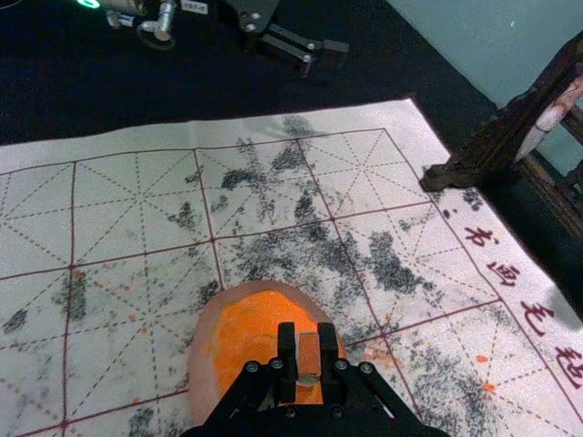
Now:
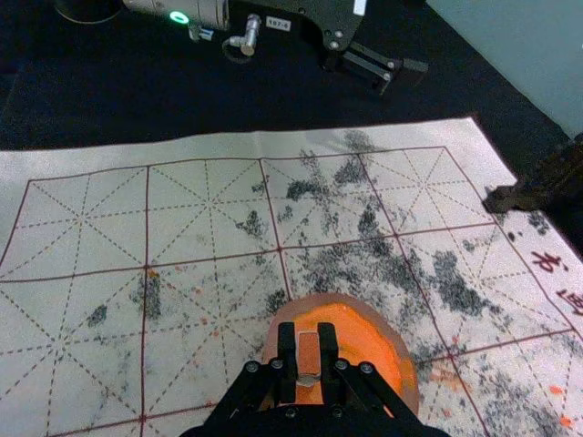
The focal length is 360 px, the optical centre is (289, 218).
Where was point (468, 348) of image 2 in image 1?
[401, 325]
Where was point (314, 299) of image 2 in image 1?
[248, 288]
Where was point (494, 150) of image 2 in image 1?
[432, 130]
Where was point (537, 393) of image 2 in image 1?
[465, 363]
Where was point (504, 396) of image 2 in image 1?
[433, 369]
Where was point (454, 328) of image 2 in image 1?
[387, 307]
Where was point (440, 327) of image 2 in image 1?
[374, 307]
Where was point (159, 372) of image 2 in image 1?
[83, 375]
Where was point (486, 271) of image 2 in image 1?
[421, 249]
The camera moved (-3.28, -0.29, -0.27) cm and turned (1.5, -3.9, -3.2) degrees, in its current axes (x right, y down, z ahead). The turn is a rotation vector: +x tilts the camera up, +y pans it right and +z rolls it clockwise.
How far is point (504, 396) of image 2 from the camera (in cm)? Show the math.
Same point in image 1: (433, 369)
Lens distortion: small
Corrected for the turn = (433, 369) rotated by (-1.5, 3.9, 3.2) degrees = (455, 394)
Parallax in x = 455 - 504 = -49 px
Pixels from centre = 455 - 289 = 166 px
Depth = (focal length × move right - pixels from centre × move ahead) / parallax = (360 × (-3.28) - 166 × (-0.27)) / (-49) = (-1180.8 - (-44.82)) / (-49) = -1135.98 / (-49) = 23.2 cm
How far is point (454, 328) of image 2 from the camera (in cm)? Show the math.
Same point in image 1: (387, 307)
Lens distortion: small
Corrected for the turn = (387, 307) rotated by (-1.5, 3.9, 3.2) degrees = (409, 325)
Parallax in x = 409 - 454 = -45 px
Pixels from centre = 409 - 289 = 120 px
Depth = (focal length × move right - pixels from centre × move ahead) / parallax = (360 × (-3.28) - 120 × (-0.27)) / (-45) = (-1180.8 - (-32.4)) / (-45) = -1148.4 / (-45) = 25.5 cm
